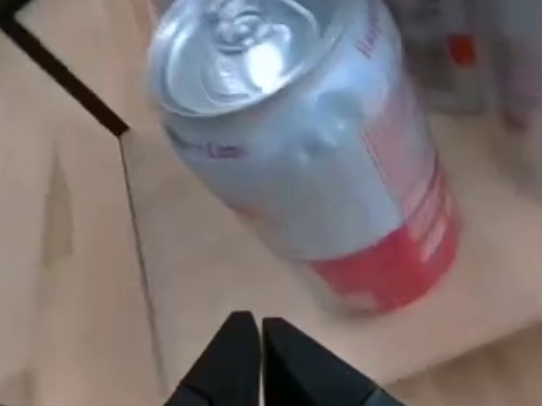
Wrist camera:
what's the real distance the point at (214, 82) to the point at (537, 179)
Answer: About 0.129 m.
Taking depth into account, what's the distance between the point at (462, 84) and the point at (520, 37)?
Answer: About 0.082 m.
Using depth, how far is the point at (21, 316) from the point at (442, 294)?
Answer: About 0.281 m.
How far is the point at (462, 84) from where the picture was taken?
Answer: About 0.230 m.
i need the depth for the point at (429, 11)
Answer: About 0.200 m.
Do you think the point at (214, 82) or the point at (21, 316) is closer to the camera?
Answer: The point at (214, 82).
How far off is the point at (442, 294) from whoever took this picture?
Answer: About 0.214 m.
